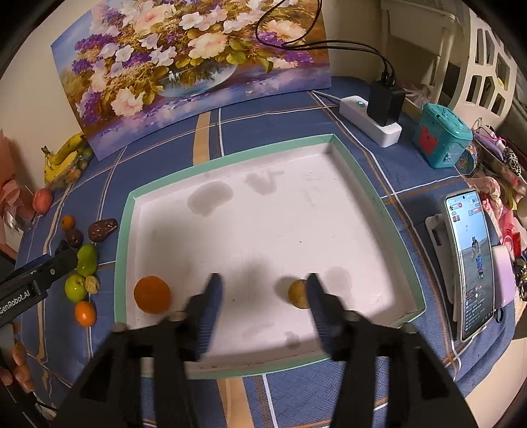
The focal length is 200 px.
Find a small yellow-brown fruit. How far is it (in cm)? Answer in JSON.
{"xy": [296, 293], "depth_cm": 15.5}
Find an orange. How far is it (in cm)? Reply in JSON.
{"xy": [152, 293], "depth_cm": 16.1}
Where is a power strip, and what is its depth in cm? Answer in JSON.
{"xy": [372, 121], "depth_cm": 24.5}
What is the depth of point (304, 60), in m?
0.300
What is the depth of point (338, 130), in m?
0.277
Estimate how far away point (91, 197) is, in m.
0.296
